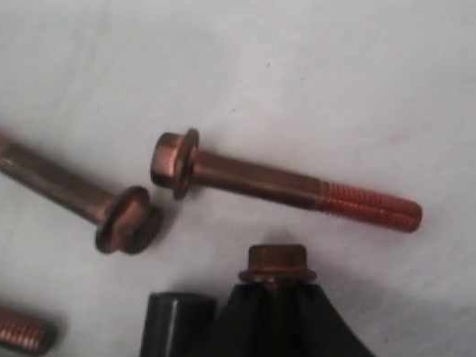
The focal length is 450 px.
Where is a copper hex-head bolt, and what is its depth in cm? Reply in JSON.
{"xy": [179, 165], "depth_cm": 10.2}
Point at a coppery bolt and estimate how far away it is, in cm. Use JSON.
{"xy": [8, 329], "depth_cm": 10.5}
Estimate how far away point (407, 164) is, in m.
0.12
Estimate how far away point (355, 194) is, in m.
0.11
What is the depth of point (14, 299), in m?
0.12
